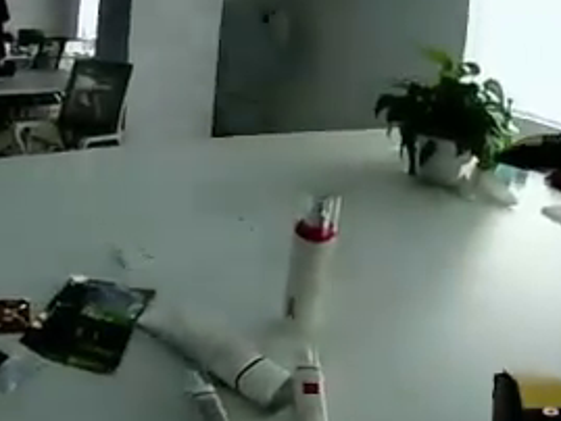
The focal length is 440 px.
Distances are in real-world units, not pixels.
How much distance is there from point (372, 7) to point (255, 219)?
8.596 feet

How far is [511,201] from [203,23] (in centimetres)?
262.5

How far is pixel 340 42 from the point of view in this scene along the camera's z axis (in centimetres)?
313.1

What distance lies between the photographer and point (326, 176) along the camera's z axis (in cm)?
111.6

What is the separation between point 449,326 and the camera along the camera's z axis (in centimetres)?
54.4

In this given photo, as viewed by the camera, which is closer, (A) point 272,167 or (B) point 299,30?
(A) point 272,167

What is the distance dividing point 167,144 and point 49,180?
0.420m

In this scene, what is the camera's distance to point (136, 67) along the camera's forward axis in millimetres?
2789

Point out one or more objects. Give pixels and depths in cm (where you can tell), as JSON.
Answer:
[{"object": "potted plant", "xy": [453, 119], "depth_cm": 106.6}, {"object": "dark green packet", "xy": [88, 322], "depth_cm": 45.4}, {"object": "small dark sachet", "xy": [5, 315], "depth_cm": 42.9}, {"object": "red band", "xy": [315, 232]}]

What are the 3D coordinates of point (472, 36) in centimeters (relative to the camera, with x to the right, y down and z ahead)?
(122.0, -104.9, 240.3)

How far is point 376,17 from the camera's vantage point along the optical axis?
285.2 cm

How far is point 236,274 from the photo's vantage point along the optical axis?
0.613 meters

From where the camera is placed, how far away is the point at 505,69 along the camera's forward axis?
2329 mm

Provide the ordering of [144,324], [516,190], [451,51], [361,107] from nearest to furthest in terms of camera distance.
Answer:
[144,324] → [516,190] → [451,51] → [361,107]

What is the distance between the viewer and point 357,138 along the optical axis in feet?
5.249

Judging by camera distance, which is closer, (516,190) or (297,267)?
(297,267)

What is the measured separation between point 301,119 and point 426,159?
2.547 metres

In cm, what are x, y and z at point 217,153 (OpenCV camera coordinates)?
(-17.1, -15.7, 119.0)
